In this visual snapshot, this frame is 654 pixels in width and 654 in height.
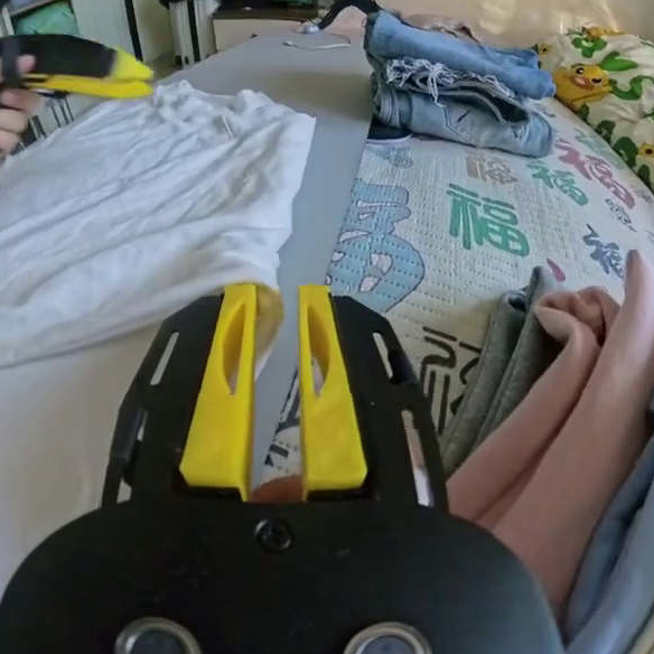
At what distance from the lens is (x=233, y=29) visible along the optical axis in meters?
1.32

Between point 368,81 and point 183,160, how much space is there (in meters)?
0.54

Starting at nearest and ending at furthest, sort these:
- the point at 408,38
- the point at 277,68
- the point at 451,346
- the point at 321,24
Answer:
the point at 451,346
the point at 408,38
the point at 277,68
the point at 321,24

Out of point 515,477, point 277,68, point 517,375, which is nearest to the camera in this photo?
point 515,477

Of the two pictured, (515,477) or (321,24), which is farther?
(321,24)

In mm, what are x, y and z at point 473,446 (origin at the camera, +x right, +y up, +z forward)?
(102, -83, 202)

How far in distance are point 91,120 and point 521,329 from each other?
29.24 inches

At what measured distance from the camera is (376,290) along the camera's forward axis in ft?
0.94

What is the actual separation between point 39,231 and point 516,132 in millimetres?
714

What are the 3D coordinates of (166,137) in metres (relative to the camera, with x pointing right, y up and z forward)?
(-0.230, 0.278, 0.366)

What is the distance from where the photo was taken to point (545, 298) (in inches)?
8.17

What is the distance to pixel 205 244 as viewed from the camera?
0.25 m

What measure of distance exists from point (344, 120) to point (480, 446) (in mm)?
505

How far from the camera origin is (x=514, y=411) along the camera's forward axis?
175 mm

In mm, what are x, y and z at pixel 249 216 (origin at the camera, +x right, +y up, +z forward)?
(-71, 102, 273)

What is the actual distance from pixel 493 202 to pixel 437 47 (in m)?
0.25

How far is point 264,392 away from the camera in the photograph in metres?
0.22

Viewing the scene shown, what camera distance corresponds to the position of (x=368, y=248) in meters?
0.31

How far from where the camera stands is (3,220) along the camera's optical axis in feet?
0.82

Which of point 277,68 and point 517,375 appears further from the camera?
point 277,68

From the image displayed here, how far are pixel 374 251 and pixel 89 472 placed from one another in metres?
0.31

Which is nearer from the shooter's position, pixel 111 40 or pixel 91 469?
pixel 91 469

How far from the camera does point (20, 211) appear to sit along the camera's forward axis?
10.34 inches
